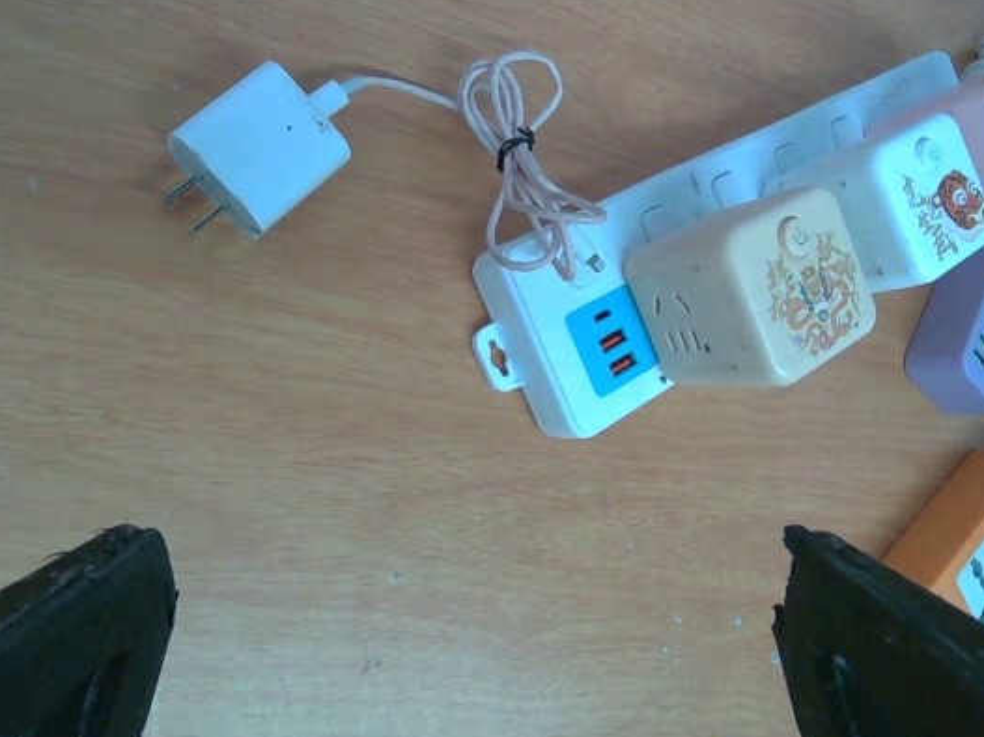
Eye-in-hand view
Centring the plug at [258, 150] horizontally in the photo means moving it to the right.
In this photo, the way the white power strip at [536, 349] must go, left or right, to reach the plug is left.
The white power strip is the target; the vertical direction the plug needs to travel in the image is down.
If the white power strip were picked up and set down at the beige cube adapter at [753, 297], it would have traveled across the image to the right.
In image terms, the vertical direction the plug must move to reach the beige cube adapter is down.
